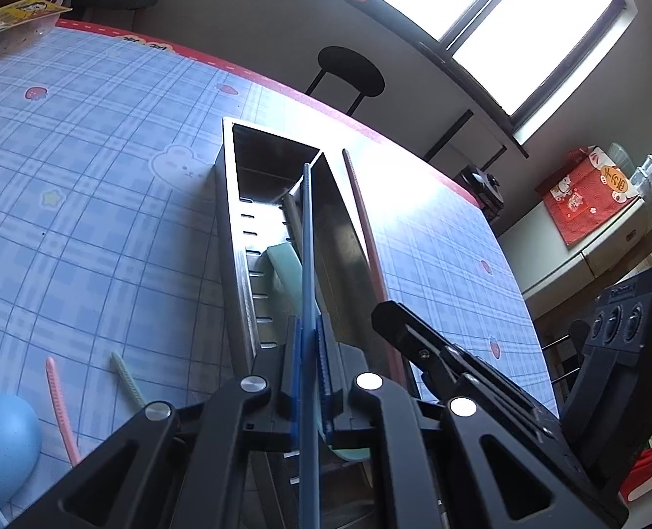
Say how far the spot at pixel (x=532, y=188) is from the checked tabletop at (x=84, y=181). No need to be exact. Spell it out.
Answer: Two thousand one hundred five millimetres.
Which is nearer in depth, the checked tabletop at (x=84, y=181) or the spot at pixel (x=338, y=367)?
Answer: The spot at pixel (x=338, y=367).
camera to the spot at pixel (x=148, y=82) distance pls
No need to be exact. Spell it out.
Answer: Two hundred thirty-five millimetres.
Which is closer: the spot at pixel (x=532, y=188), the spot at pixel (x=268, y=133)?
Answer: The spot at pixel (x=268, y=133).
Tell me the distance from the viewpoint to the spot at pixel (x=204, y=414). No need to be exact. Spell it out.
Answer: Sixty-six millimetres.
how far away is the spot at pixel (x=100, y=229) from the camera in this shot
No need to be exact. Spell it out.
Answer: One hundred forty-one millimetres.
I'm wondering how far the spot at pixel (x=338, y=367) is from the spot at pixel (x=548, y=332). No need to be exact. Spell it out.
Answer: Two thousand three hundred fifty-seven millimetres.
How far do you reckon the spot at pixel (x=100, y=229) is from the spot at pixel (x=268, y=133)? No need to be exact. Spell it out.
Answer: One hundred forty-four millimetres.
